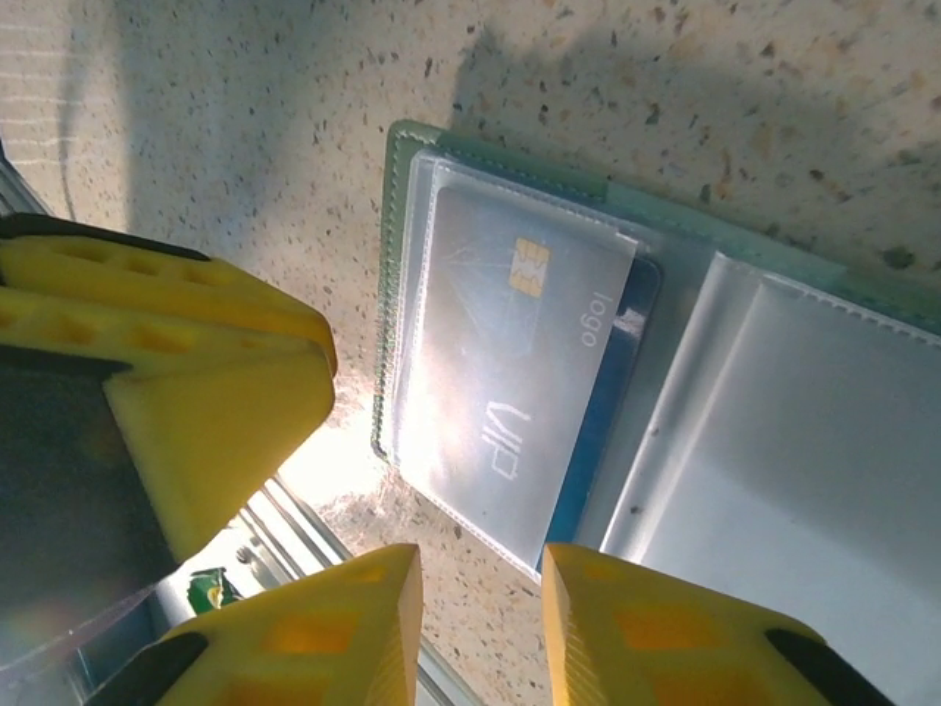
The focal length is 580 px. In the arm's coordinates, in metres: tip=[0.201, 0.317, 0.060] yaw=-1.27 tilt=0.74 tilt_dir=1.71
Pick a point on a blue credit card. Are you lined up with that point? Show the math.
Blue credit card: pixel (599, 427)
Where the gripper would land if lowered vertically: (612, 471)
Offset right in the image ~ -0.003 m
Offset up in the image ~ 0.009 m
Image right, in the arm's axes = (cos(yaw), sin(yaw)) = (cos(-1.27), sin(-1.27)) = (0.296, -0.955)
Image up, in the arm's axes = (-sin(yaw), cos(yaw)) = (0.955, 0.296)
Move = offset right * image right + offset up * image up = -0.003 * (0.296, -0.955) + 0.009 * (0.955, 0.296) = (0.008, 0.006) m
Goal = tip + move = (0.201, 0.317) + (0.008, 0.006) = (0.209, 0.323) m
Length of the move = sqrt(0.008**2 + 0.006**2) = 0.010 m
Lined up (within 0.02 m)? 0.010 < 0.02, so yes
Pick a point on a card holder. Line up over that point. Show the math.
Card holder: pixel (794, 428)
Where the gripper would land if lowered vertically: (612, 471)
Offset right in the image ~ 0.032 m
Offset up in the image ~ 0.020 m
Image right, in the arm's axes = (cos(yaw), sin(yaw)) = (cos(-1.27), sin(-1.27)) = (0.296, -0.955)
Image up, in the arm's axes = (-sin(yaw), cos(yaw)) = (0.955, 0.296)
Move = offset right * image right + offset up * image up = 0.032 * (0.296, -0.955) + 0.020 * (0.955, 0.296) = (0.029, -0.025) m
Goal = tip + move = (0.201, 0.317) + (0.029, -0.025) = (0.230, 0.292) m
Length of the move = sqrt(0.029**2 + (-0.025)**2) = 0.038 m
Already lined up (within 0.02 m)? 0.038 >= 0.02, so no
